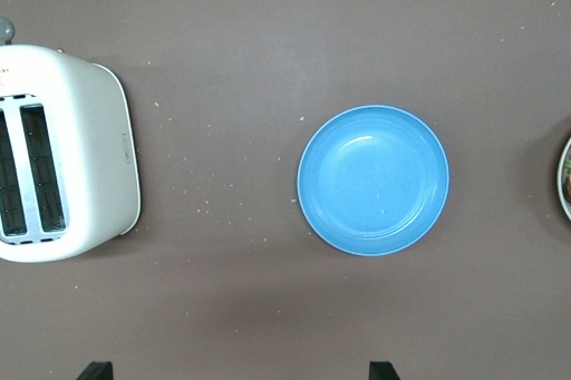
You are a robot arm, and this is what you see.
The blue plate @ column 374, row 175 measures 0.199 metres across.
